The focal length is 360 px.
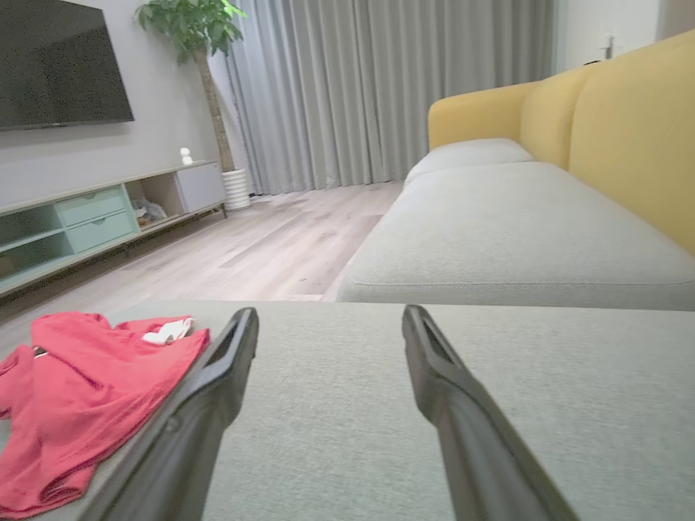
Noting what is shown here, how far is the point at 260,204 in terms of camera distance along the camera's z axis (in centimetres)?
356.8

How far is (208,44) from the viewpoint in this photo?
3169 millimetres

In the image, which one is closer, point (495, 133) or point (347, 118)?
point (495, 133)

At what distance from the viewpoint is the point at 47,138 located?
2048mm

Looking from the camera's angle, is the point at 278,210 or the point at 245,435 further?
the point at 278,210

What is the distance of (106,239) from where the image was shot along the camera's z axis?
207.6 centimetres

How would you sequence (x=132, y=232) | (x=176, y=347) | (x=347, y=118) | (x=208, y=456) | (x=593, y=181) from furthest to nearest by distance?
(x=347, y=118) > (x=132, y=232) > (x=593, y=181) > (x=176, y=347) > (x=208, y=456)

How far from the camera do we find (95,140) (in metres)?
2.35

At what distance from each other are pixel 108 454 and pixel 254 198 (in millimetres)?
3949

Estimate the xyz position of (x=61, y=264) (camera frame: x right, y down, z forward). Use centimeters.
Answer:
(-154.7, 1.7, 182.8)

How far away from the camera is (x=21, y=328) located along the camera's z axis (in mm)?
1498

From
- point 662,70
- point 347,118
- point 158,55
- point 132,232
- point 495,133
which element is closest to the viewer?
point 662,70

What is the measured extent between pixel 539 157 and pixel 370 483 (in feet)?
6.29

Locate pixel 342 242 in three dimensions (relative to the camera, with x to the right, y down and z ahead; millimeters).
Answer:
(-27, -95, 2004)

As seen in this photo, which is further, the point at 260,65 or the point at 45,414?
the point at 260,65

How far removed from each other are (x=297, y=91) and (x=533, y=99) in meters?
2.38

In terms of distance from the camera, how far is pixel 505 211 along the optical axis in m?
0.76

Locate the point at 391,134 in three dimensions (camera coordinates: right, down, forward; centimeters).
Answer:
(42.1, -121.5, 362.6)

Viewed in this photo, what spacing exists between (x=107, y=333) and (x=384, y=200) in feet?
8.68

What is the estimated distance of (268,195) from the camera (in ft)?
13.58

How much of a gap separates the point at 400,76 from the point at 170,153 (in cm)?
215.8

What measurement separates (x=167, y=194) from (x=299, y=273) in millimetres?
1661

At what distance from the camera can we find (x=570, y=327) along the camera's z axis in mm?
342
